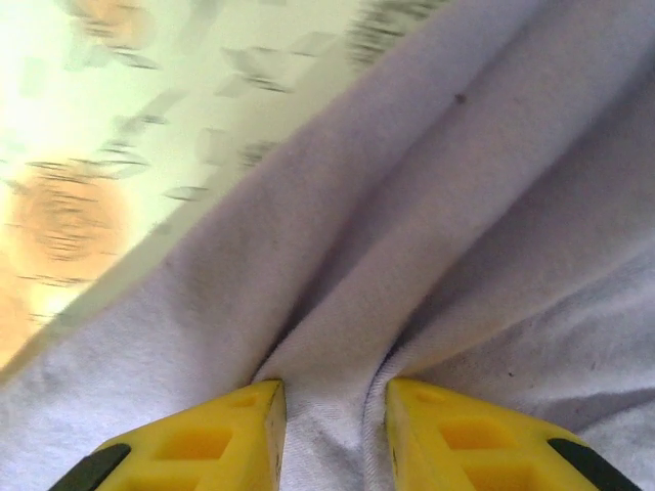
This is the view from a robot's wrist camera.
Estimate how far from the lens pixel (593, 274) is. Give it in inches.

approximately 3.2 inches

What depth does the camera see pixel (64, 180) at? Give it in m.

approximately 0.094 meters

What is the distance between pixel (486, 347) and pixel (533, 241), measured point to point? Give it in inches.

approximately 1.0 inches

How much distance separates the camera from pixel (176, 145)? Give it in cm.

approximately 8.8 centimeters

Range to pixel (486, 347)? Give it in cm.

approximately 8.8 centimeters

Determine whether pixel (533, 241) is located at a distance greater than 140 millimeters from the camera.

no

